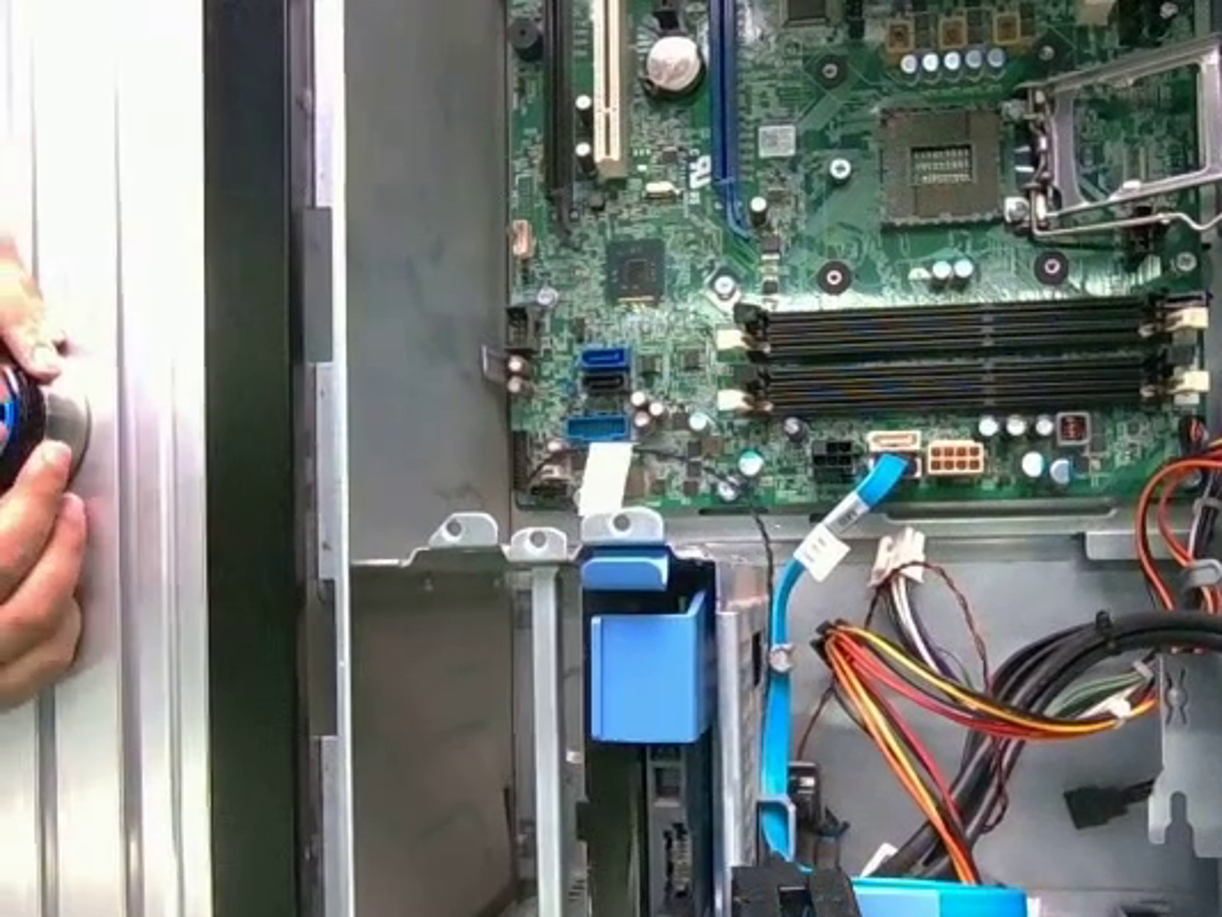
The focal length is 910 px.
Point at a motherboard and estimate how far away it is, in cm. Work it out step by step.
Pixel: (803, 257)
Opposite edges: (512, 255), (1204, 255)
Apparent size = 1204 - 512 = 692 px
Real size: about 24.5 cm
Depth = focal length * real size / apparent size = 910 * 24.5 / 692 = 32.2 cm
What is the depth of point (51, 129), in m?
0.381
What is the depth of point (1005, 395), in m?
0.311
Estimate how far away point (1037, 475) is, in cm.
31.0
